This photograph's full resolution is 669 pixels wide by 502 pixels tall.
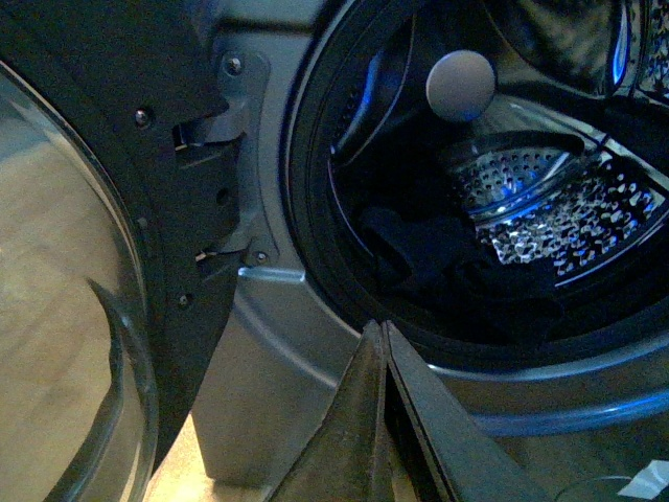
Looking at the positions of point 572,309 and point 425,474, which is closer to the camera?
point 425,474

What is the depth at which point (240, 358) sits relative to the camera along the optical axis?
40.3 centimetres

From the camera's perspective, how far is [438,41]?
61.8 cm

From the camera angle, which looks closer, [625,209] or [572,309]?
[572,309]

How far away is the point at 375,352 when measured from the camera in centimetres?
8.4

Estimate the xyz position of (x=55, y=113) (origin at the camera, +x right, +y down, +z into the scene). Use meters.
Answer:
(-0.112, -0.058, 0.166)

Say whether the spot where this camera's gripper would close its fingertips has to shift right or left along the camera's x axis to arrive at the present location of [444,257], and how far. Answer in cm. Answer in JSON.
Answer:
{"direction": "right", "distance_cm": 10.5}

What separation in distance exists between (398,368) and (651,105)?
2.303ft

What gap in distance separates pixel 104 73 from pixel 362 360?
0.17 meters

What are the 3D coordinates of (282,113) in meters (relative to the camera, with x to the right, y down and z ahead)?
(-0.034, -0.096, 0.278)

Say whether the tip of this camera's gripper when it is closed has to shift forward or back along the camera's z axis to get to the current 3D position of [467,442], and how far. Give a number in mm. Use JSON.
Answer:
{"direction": "back", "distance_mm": 38}

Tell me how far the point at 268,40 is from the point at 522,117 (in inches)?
22.32

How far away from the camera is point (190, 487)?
0.58 meters

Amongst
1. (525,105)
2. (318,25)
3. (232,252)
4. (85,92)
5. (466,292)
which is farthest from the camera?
(525,105)

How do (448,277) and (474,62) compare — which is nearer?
(448,277)

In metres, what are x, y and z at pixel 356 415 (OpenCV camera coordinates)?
(0.004, 0.026, 0.068)

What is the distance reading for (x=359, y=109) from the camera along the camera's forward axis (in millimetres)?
682

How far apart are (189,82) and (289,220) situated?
12.8 cm

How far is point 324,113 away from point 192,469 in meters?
0.55

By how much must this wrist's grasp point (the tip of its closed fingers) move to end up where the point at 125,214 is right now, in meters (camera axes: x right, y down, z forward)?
(-0.115, -0.040, 0.107)

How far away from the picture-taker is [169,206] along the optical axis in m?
0.24

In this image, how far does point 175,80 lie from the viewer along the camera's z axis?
215mm

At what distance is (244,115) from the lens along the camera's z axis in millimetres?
272

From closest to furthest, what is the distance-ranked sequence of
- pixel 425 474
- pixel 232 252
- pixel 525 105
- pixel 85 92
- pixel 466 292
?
pixel 425 474, pixel 85 92, pixel 232 252, pixel 466 292, pixel 525 105

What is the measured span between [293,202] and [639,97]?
1.973 feet

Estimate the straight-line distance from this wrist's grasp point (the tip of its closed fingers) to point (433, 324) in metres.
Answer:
0.31

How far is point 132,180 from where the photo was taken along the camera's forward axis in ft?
0.68
